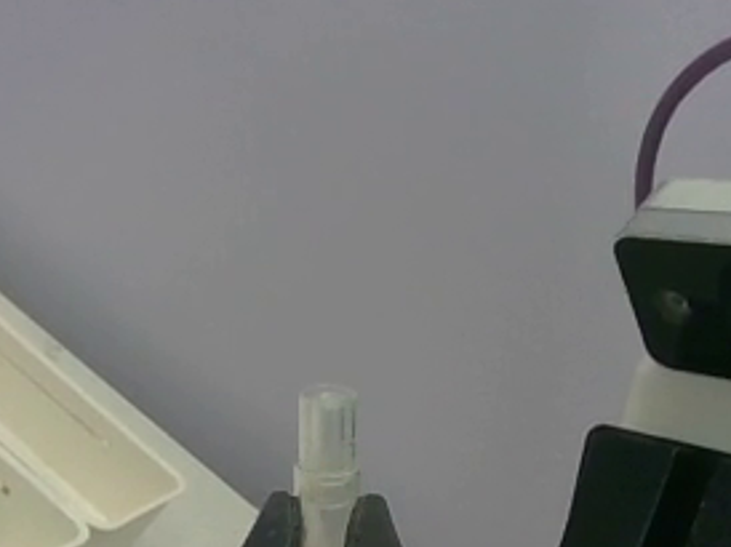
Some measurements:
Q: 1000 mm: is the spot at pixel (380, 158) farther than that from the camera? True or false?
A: false
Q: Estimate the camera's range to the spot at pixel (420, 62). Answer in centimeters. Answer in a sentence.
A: In this image, the depth of the spot at pixel (420, 62) is roughly 76.2 cm.
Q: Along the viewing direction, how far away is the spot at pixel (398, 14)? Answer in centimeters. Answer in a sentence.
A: The spot at pixel (398, 14) is at a depth of 76.5 cm.
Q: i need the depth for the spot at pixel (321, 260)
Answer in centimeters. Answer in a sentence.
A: Relative to the camera, the spot at pixel (321, 260) sits at a depth of 80.2 cm.
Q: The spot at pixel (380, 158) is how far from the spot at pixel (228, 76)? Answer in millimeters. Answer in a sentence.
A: From the spot at pixel (228, 76) to the spot at pixel (380, 158) it is 138 mm.
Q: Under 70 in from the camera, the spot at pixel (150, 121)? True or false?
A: true
